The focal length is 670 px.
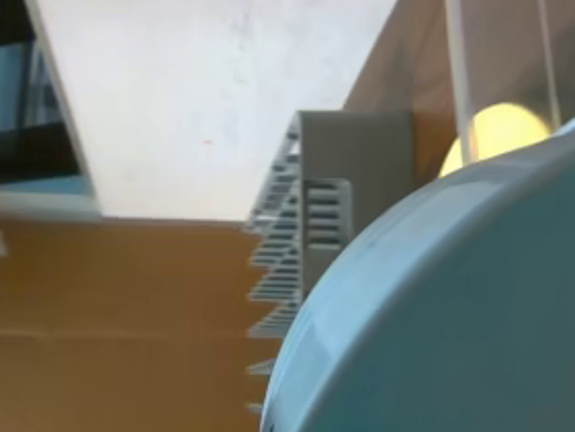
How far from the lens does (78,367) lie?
46.94 inches

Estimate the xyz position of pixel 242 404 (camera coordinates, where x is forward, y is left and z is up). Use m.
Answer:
(1.206, 0.085, -0.347)

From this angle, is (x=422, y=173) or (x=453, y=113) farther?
(x=422, y=173)

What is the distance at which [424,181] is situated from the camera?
556 mm

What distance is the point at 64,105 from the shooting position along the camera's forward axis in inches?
33.95

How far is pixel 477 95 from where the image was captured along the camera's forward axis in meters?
0.466

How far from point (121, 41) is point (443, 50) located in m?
0.362

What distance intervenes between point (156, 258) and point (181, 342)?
170 mm

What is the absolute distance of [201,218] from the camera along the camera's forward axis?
1.290 meters

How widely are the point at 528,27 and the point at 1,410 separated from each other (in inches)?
43.33

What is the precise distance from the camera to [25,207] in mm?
1266

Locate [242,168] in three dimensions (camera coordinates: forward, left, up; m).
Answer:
(1.043, 0.072, 0.072)

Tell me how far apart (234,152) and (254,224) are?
110 millimetres

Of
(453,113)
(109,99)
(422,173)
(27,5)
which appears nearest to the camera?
(453,113)

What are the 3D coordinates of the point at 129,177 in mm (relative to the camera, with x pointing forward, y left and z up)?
(1085, 261, 63)

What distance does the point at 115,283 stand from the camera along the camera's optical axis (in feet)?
4.102

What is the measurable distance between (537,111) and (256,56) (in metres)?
0.423

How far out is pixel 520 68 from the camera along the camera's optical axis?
15.82 inches

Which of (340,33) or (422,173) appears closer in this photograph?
(422,173)

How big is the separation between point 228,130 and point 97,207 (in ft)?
1.439

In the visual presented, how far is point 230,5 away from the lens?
661 millimetres

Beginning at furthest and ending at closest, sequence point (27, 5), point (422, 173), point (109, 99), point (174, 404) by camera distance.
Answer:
point (174, 404), point (109, 99), point (27, 5), point (422, 173)

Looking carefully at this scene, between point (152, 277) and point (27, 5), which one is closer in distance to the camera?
point (27, 5)
